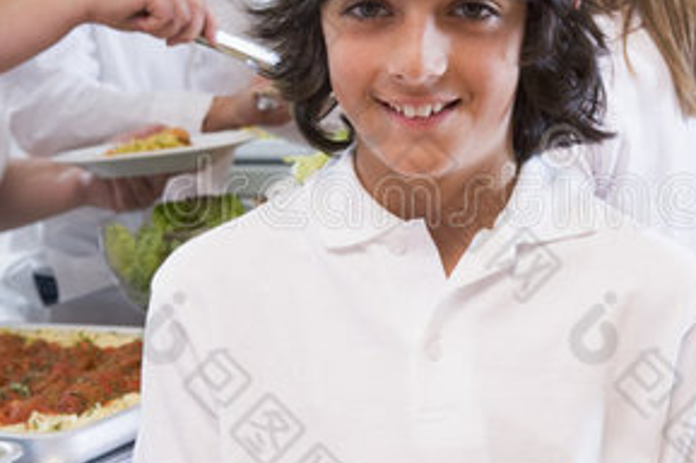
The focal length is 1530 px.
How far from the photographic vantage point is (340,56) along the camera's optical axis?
1.00 meters

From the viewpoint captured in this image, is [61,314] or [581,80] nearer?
[581,80]

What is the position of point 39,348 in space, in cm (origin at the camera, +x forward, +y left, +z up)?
(169, 33, -13)

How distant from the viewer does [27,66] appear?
2.34 meters

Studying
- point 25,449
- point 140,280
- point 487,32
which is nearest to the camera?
point 487,32

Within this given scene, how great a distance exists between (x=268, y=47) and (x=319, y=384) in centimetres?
31

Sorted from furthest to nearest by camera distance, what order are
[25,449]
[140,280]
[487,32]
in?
[140,280]
[25,449]
[487,32]

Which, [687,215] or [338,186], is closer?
[338,186]

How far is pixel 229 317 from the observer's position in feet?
3.35

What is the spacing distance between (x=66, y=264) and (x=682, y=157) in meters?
1.22

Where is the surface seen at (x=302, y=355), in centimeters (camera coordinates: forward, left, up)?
(102, 3, -8)

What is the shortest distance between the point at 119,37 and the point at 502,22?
155 cm

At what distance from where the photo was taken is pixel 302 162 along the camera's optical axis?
61.1 inches

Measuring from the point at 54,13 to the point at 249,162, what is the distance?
6.58 feet

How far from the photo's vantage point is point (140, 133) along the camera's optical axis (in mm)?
2046

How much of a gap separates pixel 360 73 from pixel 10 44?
2.18 ft

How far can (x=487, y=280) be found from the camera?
1.02m

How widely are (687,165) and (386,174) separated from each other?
1.88 ft

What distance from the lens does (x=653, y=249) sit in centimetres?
102

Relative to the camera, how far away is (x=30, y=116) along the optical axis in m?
2.37

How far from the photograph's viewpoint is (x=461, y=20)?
0.99 metres

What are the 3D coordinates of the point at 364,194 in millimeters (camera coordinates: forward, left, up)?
(1050, -12, 26)

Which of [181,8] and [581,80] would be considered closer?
[581,80]
